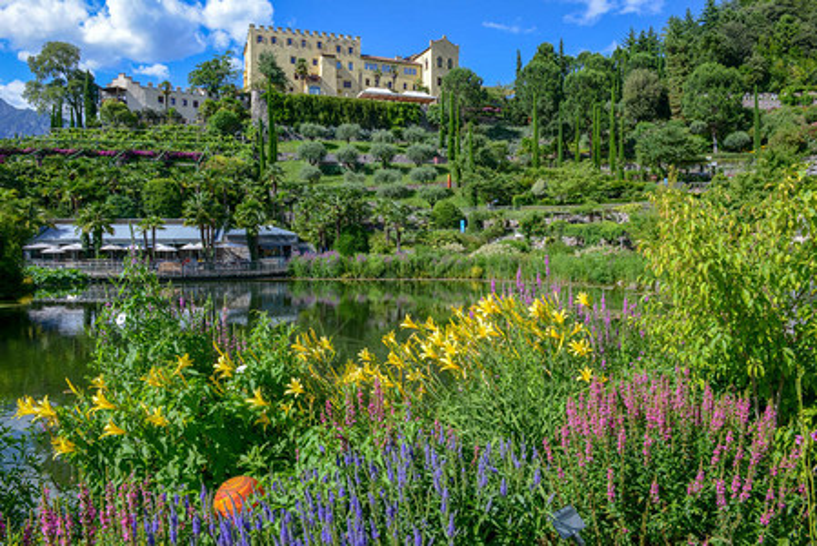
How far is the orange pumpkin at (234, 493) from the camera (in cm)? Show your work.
Opposite edges: (215, 512), (255, 478)
True size: about 29.4 cm
Size in the image = sqrt((255 - 215)^2 + (512 - 478)^2) = 52 px
Focal length: about 540 px
Distance from the camera = focal length * true size / size in the image = 540 * 29.4 / 52 = 305.3 cm
